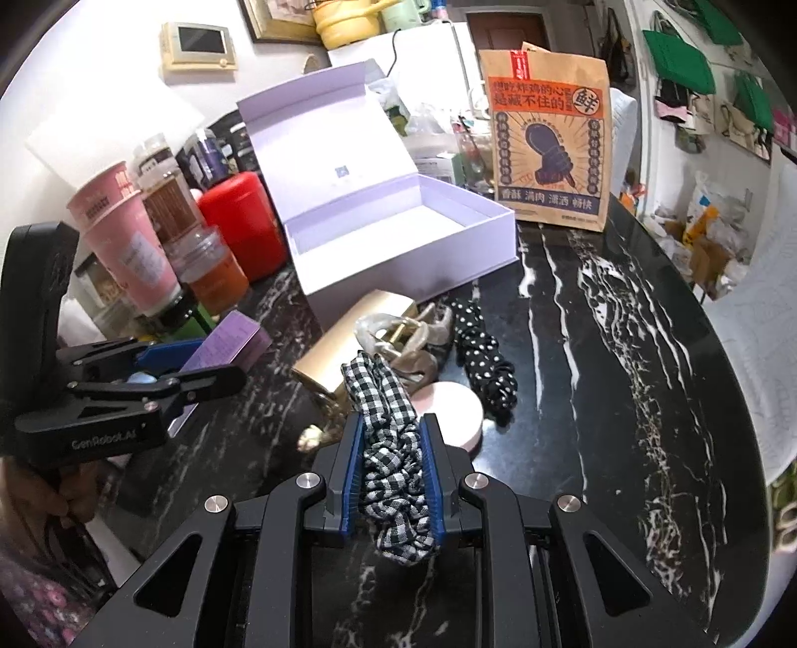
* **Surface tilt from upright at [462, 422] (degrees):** 89
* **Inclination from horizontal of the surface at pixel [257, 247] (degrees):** 89
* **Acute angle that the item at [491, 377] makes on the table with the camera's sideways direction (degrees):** 82
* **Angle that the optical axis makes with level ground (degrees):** 41
